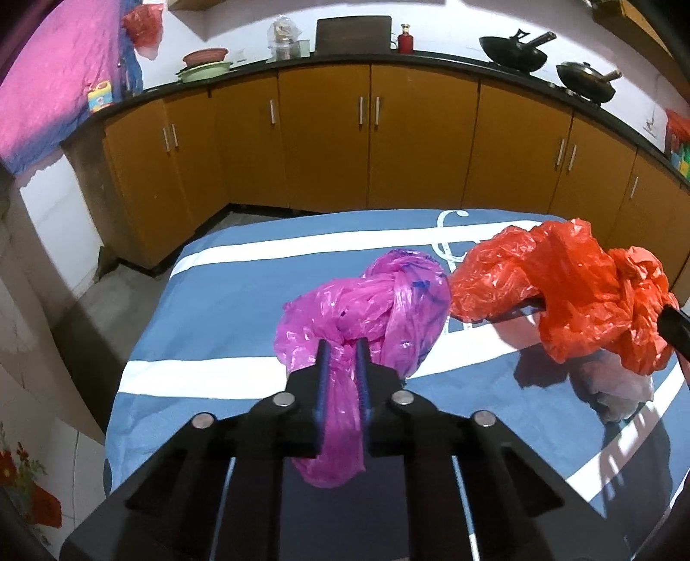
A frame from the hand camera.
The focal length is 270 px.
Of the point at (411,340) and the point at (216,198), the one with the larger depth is the point at (216,198).
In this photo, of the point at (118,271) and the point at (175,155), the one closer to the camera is the point at (175,155).
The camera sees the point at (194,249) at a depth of 253 mm.
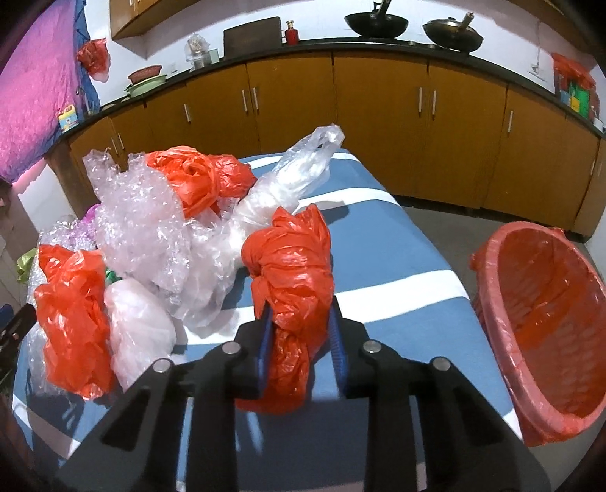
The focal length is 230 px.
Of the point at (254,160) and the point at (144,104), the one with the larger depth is the point at (144,104).
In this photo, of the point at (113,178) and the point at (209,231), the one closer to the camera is the point at (113,178).
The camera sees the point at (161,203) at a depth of 102 mm.
